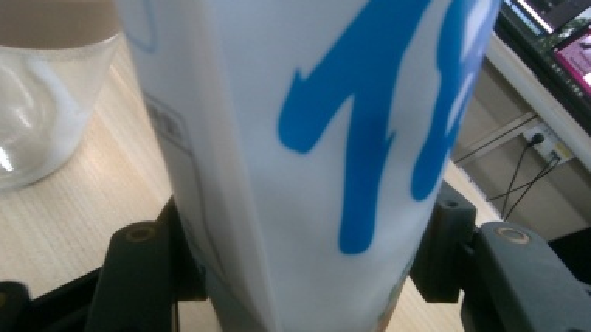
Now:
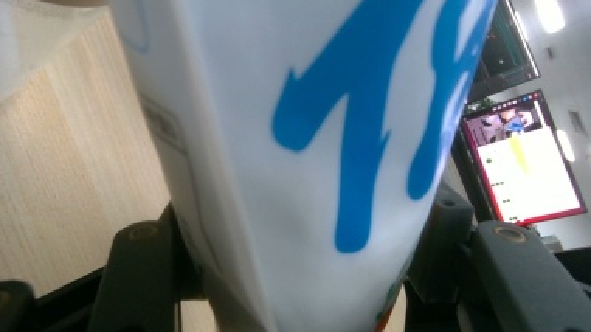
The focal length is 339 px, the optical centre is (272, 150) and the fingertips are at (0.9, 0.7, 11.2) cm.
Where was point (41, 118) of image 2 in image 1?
[106, 159]
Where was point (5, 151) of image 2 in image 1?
[84, 191]
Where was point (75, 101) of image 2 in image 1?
[131, 139]
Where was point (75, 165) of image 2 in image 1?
[142, 193]
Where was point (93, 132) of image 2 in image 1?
[151, 162]
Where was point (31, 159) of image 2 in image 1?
[106, 194]
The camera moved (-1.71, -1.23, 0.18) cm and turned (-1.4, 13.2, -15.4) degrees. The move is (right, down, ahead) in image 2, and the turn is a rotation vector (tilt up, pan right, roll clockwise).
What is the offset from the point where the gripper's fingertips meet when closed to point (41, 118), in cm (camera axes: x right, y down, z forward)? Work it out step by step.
Match in image 1: (106, 159)
Lens distortion: small
Corrected for the turn = (106, 159) rotated by (1.4, -13.2, 15.4) degrees = (1, 88)
Disparity in x = 1 - 41 = -40 px
Pixels from centre = 1 - 272 = -271 px
Depth = (focal length · move right - pixels from centre · move ahead) / disparity = (339 · (-1.71) - (-271) · 0.18) / (-40) = (-579.69 - (-48.78)) / (-40) = -530.91 / (-40) = 13.3 cm
Right of the camera = (x - centre x) · depth / focal length = (41 - 272) · 13.3 / 339 = -9.1 cm
Down from the camera = (y - centre y) · depth / focal length = (118 - 150) · 13.3 / 339 = -1.3 cm
Offset = (right, down, depth) - fingertips = (-9.1, -1.3, 13.3) - (0.9, 0.7, 11.2) = (-10.0, -2.0, 2.1) cm
Would the fingertips close on that exact spot? no
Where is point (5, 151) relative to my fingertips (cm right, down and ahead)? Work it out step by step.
Match in image 1: (84, 191)
Lens distortion: small
Corrected for the turn = (84, 191) rotated by (1.4, -13.2, 15.4) degrees = (-39, 117)
Disparity in x = -39 - 5 = -44 px
Pixels from centre = -39 - 272 = -311 px
Depth = (focal length · move right - pixels from centre · move ahead) / disparity = (339 · (-1.71) - (-311) · 0.18) / (-44) = (-579.69 - (-55.98)) / (-44) = -523.71 / (-44) = 11.9 cm
Right of the camera = (x - centre x) · depth / focal length = (5 - 272) · 11.9 / 339 = -9.4 cm
Down from the camera = (y - centre y) · depth / focal length = (151 - 150) · 11.9 / 339 = 0.0 cm
Offset = (right, down, depth) - fingertips = (-9.4, 0.0, 11.9) - (0.9, 0.7, 11.2) = (-10.3, -0.7, 0.7) cm
Would the fingertips close on that exact spot? no
